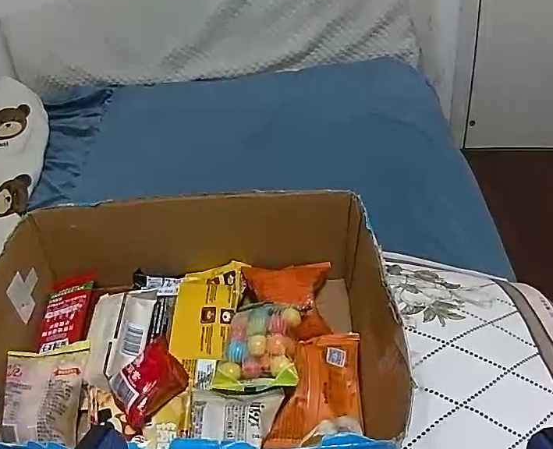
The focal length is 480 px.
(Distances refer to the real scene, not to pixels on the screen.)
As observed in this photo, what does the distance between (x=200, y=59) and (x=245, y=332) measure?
1424 millimetres

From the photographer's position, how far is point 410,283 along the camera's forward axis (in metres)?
0.501

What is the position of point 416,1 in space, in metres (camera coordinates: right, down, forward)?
(0.458, -0.787, 1.500)

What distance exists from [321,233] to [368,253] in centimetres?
7.8

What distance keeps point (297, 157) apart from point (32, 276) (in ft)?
2.768

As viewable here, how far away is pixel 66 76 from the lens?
1.632m

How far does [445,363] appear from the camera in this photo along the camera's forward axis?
1.288 ft

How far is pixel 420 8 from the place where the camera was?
4.978 feet

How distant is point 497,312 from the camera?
456 mm

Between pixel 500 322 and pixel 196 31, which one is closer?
pixel 500 322

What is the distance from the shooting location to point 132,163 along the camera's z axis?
1294 millimetres

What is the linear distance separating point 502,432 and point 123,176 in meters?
1.142

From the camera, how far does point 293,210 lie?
1.457 ft

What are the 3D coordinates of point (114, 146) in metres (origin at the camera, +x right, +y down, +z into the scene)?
(-0.482, -0.238, 1.375)

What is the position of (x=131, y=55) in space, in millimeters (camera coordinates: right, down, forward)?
(-520, -608, 1600)

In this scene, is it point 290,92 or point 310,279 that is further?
point 290,92

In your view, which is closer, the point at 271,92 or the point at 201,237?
the point at 201,237

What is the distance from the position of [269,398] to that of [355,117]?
1.097 m

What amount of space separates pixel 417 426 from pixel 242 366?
0.147 m

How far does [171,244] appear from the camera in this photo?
0.463 m

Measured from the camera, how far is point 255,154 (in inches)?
48.94
